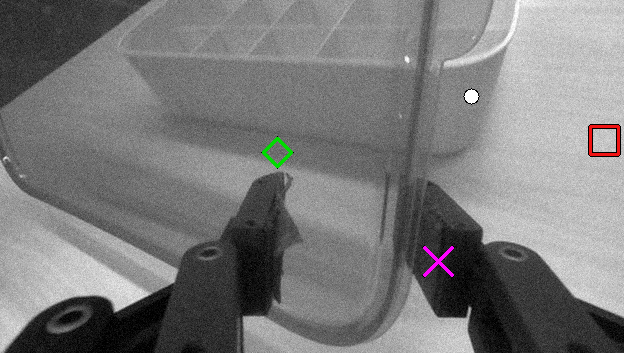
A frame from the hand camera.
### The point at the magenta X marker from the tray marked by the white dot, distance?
approx. 14.8 centimeters

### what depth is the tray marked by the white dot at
approx. 19.0 centimeters

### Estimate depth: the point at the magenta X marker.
approx. 7.5 centimeters

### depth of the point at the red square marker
approx. 20.9 centimeters

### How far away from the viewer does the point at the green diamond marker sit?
approx. 26.8 centimeters

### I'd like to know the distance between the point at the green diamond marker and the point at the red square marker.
approx. 22.9 centimeters

